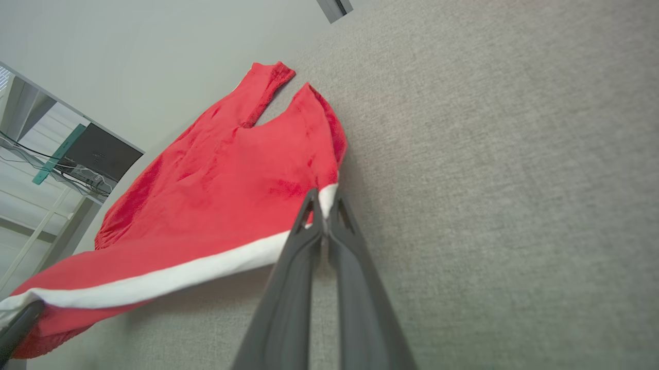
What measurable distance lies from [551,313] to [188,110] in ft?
3.35

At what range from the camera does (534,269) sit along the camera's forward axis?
0.09 m

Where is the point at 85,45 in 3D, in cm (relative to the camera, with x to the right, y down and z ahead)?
(-71.3, -40.3, 70.6)

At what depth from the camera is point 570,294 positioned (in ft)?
0.27

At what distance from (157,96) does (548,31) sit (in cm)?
101.6

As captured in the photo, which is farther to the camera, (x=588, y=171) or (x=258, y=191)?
(x=258, y=191)

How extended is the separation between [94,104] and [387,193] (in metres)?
1.20

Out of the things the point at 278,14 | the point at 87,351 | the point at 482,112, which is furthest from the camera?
the point at 278,14

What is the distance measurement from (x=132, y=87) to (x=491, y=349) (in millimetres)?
1082

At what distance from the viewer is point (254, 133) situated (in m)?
0.21

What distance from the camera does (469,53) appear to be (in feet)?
0.52

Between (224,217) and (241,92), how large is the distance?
0.671 feet

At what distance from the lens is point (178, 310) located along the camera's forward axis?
189mm

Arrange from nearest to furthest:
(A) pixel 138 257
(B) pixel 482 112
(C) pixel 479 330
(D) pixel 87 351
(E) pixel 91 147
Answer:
1. (C) pixel 479 330
2. (B) pixel 482 112
3. (A) pixel 138 257
4. (D) pixel 87 351
5. (E) pixel 91 147

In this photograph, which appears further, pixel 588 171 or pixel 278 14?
pixel 278 14

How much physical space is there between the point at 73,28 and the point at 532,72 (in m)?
1.05

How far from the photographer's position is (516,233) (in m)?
0.10

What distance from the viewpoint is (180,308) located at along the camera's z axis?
189 millimetres

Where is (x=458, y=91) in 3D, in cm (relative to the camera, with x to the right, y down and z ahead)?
(7.7, -5.3, 14.6)

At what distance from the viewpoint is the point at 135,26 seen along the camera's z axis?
0.66m

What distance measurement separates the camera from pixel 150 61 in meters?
0.74

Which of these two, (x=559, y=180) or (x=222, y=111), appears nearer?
(x=559, y=180)

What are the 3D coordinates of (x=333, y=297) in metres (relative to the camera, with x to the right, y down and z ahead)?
(0.003, 0.059, 0.128)
